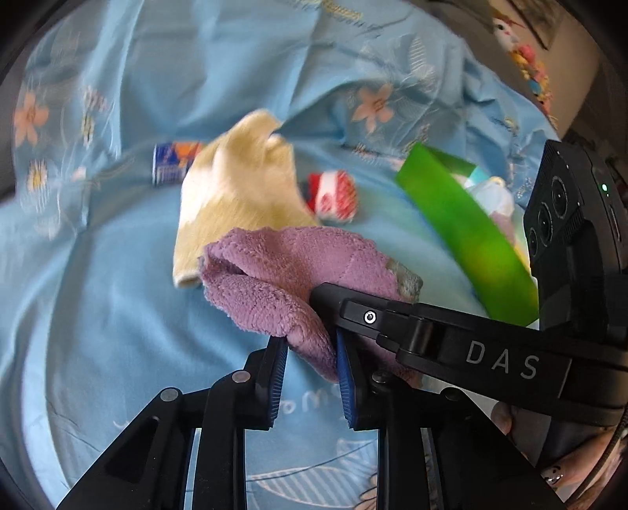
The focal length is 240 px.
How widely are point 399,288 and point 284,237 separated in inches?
2.51

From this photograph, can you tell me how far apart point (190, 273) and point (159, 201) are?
13.0cm

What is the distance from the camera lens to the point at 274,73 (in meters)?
0.247

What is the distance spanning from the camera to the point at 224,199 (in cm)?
16.0

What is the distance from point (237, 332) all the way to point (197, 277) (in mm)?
48

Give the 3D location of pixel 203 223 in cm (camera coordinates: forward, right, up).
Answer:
(15.6, -7.6, 3.1)

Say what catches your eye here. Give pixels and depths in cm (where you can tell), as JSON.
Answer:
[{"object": "blue floral bedsheet", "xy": [98, 294]}, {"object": "limp purple-and-grey terry cloth", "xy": [291, 271], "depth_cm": 11.7}]

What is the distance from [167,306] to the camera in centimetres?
15.7

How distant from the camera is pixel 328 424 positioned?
13.6 centimetres

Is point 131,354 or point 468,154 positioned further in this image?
point 468,154

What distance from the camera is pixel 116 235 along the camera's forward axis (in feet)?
0.591

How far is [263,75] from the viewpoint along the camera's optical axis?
245 millimetres

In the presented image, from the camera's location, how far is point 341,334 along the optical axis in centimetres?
10.0

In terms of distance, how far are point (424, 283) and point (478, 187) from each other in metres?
0.194

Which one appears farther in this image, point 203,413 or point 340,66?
point 340,66

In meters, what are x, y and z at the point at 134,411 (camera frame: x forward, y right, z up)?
(0.106, -0.117, -0.095)

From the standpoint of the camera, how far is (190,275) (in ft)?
0.492

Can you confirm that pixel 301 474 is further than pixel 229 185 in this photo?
No
